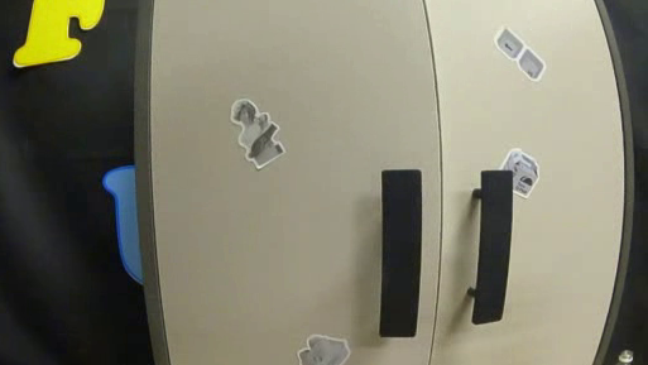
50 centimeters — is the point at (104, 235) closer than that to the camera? no
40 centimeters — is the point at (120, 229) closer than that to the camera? no
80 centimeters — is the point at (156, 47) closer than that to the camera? yes
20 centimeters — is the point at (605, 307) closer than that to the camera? no
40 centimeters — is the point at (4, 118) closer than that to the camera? no
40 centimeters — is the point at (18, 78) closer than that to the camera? no
